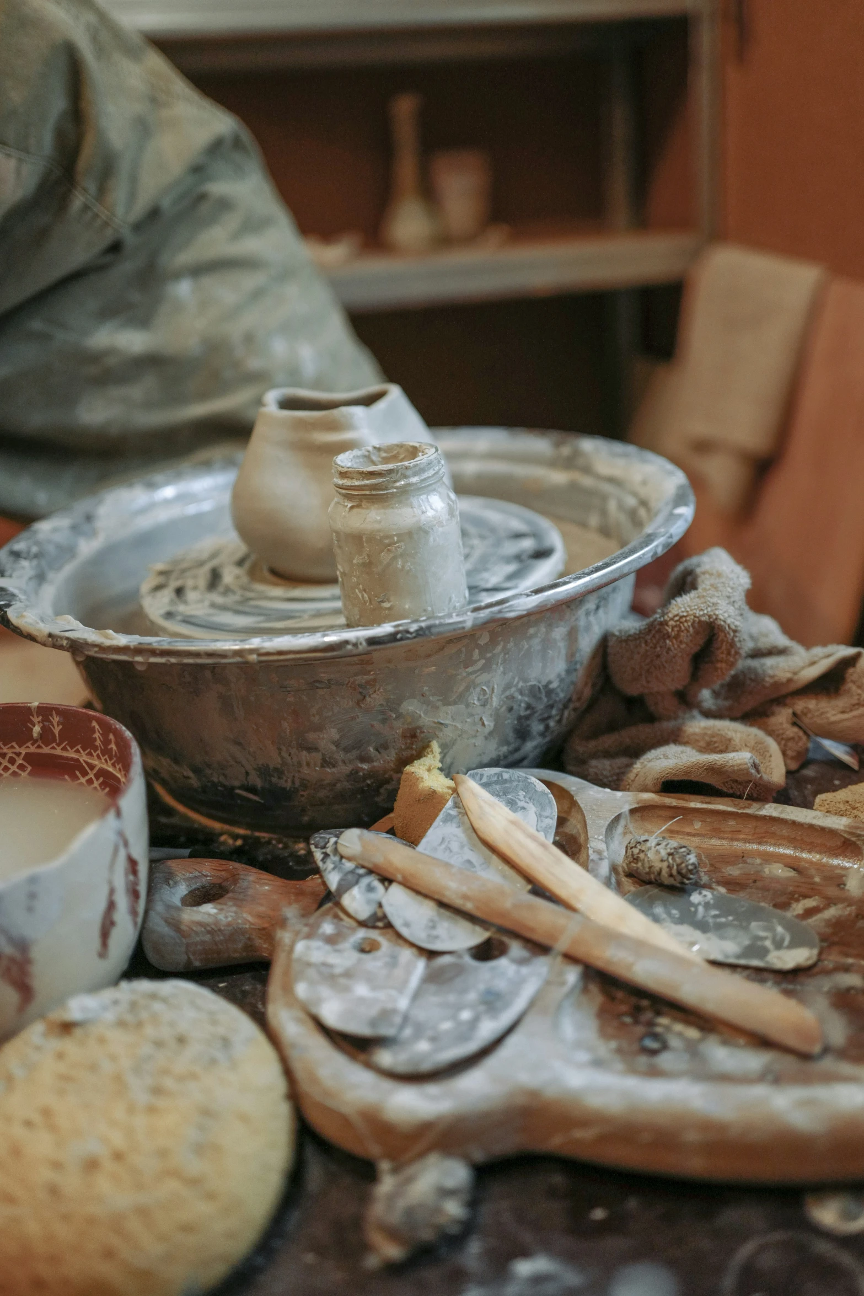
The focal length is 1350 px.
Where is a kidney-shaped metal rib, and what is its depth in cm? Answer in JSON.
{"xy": [729, 928], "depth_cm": 59.5}
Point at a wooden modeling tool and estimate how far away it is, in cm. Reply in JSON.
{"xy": [592, 945], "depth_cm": 57.0}
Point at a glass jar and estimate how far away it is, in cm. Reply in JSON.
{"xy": [395, 534], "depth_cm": 67.7}
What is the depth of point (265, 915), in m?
0.636
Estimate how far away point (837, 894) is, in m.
0.614
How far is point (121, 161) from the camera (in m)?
0.975
